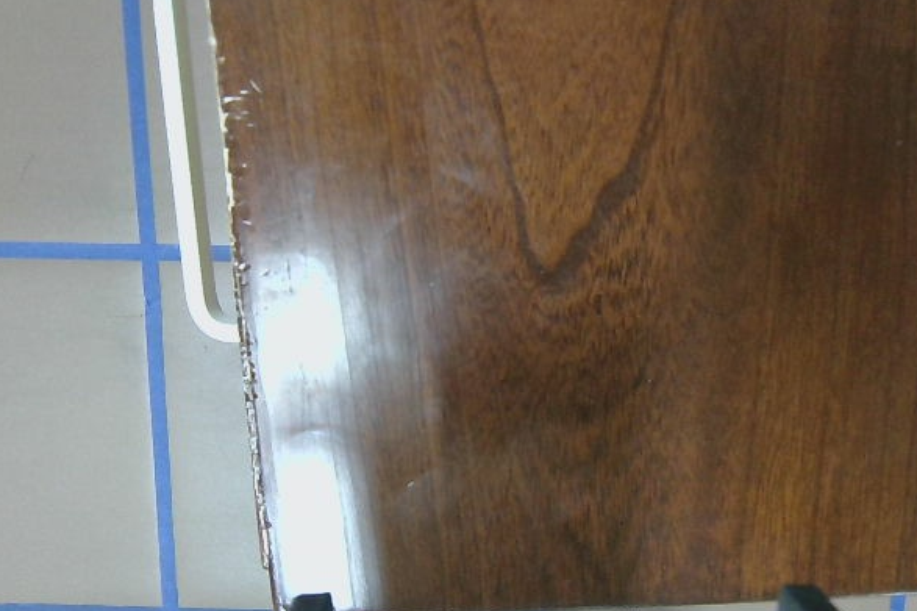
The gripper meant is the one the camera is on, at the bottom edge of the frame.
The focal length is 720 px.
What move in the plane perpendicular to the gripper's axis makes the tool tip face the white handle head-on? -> left by 0.125 metres, up by 0.053 metres
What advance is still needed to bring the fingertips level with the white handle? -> 0.132 metres
